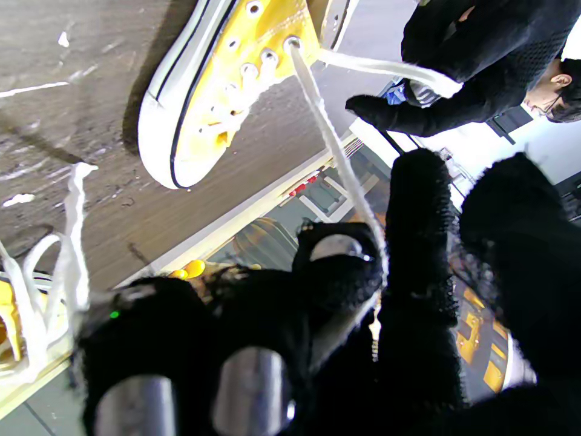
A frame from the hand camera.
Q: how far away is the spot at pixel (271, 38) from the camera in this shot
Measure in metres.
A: 0.192 m
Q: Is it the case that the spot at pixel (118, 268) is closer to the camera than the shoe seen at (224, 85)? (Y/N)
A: N
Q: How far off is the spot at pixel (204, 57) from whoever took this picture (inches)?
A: 7.7 in
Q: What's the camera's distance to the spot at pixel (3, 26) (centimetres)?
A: 13.9 cm
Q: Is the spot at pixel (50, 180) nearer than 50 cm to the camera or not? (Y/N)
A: Y
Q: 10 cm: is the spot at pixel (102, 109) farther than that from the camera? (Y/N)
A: Y
